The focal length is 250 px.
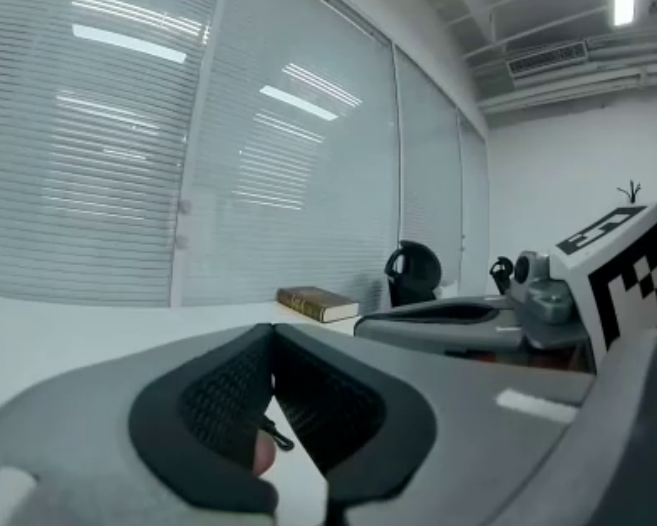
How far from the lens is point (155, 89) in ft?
1.59

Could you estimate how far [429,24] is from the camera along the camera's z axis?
179.0cm

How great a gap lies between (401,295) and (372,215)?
399mm

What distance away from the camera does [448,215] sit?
1.96 m

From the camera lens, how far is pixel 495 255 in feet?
10.06

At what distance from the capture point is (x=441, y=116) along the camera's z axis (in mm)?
1846

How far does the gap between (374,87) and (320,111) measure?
19.42 inches

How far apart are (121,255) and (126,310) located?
0.475 feet

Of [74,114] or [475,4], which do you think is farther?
[475,4]

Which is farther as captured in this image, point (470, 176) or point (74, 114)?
point (470, 176)

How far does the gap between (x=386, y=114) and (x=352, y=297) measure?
99.3 cm

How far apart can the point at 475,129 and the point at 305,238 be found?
9.383 ft

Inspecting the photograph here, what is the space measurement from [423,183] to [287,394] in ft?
5.64

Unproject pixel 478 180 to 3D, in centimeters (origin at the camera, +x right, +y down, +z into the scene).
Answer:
(171.7, -84.6, 263.3)

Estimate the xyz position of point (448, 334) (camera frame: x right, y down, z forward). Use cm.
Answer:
(6.7, 4.1, 14.2)

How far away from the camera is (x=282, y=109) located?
79.4 cm

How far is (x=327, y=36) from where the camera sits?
90.4 cm

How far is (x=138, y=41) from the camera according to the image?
0.41m

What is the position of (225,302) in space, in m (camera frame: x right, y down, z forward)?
(-0.312, 0.132, 0.752)

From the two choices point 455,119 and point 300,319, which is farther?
point 455,119

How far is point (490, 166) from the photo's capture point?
10.041 feet

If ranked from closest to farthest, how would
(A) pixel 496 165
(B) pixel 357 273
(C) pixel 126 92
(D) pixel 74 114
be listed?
(D) pixel 74 114 → (C) pixel 126 92 → (B) pixel 357 273 → (A) pixel 496 165

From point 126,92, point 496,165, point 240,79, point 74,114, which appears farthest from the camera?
point 496,165
